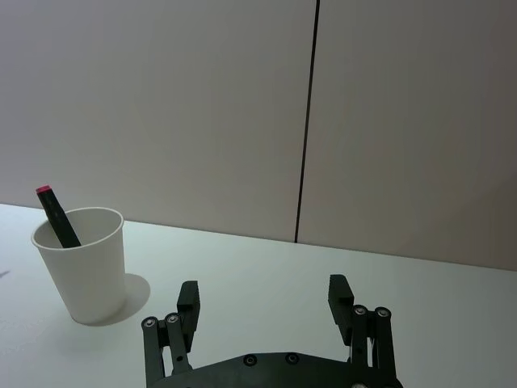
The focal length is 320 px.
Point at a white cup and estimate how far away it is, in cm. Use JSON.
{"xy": [86, 272], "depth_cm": 32.5}
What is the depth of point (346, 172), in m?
0.46
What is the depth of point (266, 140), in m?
0.47
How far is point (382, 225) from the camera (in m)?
0.49
